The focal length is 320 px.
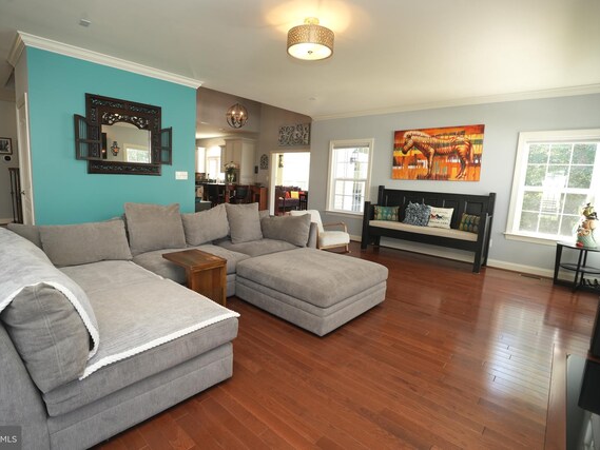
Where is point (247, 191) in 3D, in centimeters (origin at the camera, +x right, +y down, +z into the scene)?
(-145, -92, 878)

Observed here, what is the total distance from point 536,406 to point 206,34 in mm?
3921

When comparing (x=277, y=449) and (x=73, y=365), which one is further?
(x=277, y=449)

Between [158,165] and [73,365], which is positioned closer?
[73,365]

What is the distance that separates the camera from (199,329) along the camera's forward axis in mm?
1774

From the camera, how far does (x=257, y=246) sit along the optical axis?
12.4ft

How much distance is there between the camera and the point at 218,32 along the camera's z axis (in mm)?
3064

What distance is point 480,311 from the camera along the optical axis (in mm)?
3436

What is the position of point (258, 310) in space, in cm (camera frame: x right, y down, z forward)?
(-40, 83, 313)

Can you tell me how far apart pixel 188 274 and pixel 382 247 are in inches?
174

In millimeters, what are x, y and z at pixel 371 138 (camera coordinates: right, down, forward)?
(1377, -1673, 6331)

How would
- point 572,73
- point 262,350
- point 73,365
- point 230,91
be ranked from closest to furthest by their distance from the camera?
point 73,365, point 262,350, point 572,73, point 230,91

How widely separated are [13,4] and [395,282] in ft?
15.7

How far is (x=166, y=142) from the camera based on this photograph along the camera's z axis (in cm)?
455

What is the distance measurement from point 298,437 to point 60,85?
4.22 metres

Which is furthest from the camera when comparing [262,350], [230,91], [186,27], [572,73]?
[230,91]

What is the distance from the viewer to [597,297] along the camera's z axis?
13.4 ft

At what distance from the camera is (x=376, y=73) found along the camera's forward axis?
4111mm

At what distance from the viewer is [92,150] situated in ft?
12.6

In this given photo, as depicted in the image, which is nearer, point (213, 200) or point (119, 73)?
point (119, 73)

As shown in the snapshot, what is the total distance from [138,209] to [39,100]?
5.41ft

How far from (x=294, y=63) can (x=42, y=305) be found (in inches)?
141

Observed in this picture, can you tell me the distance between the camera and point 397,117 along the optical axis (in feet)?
19.7
